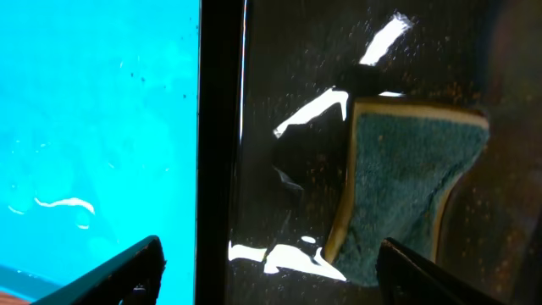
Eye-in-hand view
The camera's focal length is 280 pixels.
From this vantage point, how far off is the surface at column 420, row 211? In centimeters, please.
Roughly 13.1 cm from the viewpoint.
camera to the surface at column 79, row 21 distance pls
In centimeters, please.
Somewhere near 18.6 cm.
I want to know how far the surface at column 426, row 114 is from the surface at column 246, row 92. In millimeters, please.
About 93 mm, straight-line.
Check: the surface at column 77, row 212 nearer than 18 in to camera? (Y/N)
Y.
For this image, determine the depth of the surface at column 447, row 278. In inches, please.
Estimated at 2.5 in.
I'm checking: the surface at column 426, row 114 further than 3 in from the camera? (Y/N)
Y.
